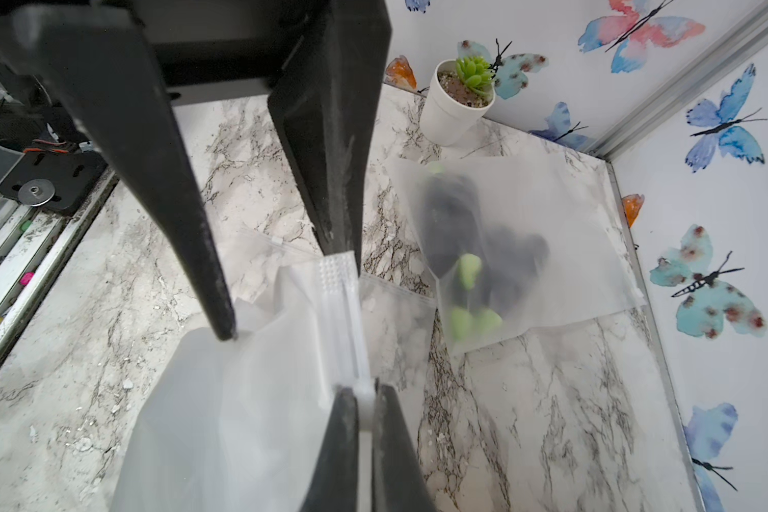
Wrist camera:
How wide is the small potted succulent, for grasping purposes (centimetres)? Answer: 8.8
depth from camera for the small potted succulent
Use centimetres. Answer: 47.3
